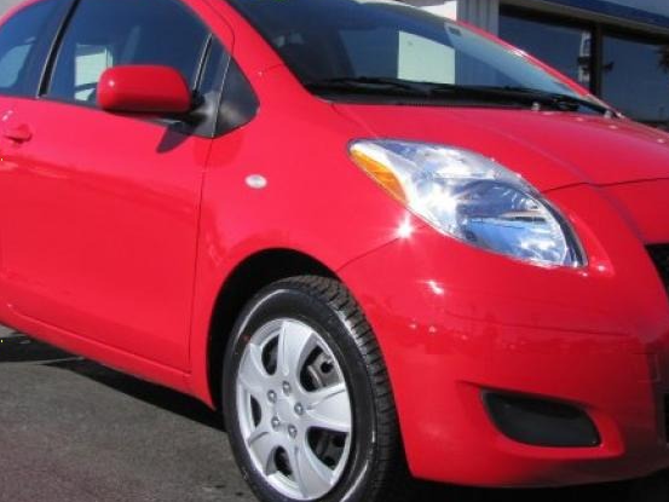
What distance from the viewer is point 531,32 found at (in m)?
12.1

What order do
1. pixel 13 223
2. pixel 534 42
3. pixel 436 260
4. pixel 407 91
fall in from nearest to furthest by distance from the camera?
pixel 436 260
pixel 407 91
pixel 13 223
pixel 534 42

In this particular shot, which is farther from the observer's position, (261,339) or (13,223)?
(13,223)

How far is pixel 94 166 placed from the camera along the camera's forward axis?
3.44 meters

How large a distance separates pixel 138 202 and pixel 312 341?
0.91 m

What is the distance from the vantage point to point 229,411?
9.78 ft

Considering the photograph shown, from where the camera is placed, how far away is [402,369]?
249 centimetres

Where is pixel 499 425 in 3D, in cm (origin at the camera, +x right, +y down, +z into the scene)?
(41, 44, 243)

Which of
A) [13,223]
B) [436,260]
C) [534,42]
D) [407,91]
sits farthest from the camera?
[534,42]

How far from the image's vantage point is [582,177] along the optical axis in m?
2.64

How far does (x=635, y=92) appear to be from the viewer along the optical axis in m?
13.7

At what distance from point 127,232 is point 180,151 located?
0.36 metres

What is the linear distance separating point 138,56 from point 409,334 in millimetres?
1796

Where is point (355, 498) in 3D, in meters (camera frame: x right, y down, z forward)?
(0.06, 0.67, 2.63)

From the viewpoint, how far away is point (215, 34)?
3248 millimetres

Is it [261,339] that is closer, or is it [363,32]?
[261,339]

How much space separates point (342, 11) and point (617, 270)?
1695 millimetres

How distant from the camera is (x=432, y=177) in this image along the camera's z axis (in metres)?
2.55

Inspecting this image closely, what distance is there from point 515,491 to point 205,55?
5.87ft

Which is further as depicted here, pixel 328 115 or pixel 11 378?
pixel 11 378

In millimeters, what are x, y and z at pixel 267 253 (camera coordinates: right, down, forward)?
(-195, 6, 2827)

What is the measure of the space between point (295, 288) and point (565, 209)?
78 centimetres

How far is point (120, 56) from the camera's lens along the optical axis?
3778 millimetres
